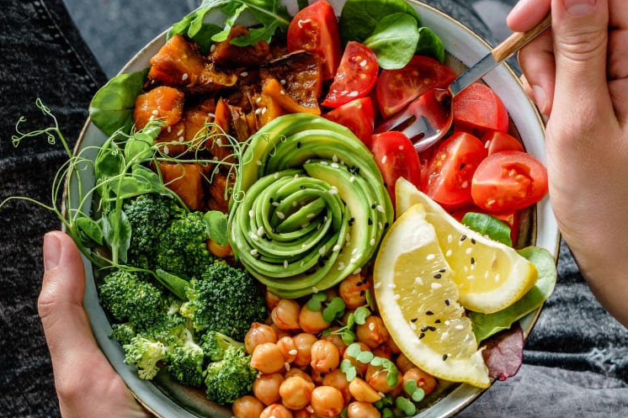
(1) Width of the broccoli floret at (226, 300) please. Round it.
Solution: 3 centimetres.
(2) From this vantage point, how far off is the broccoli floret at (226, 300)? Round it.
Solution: 48 centimetres.
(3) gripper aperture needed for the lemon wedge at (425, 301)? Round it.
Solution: 3 centimetres.
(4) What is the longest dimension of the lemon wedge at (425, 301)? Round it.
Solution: 7 centimetres.
